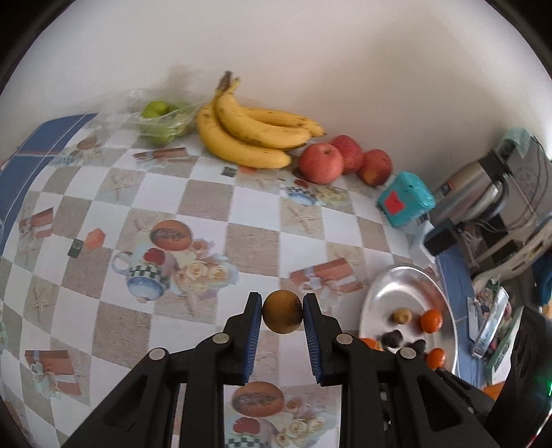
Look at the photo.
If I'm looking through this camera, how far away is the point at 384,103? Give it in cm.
The camera is 33.4cm from the point at 384,103.
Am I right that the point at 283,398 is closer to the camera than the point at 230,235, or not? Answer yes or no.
Yes.
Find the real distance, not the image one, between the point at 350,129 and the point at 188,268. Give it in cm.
Just about 41.2cm.
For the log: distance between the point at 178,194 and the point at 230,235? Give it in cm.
I'd say 9.1cm.
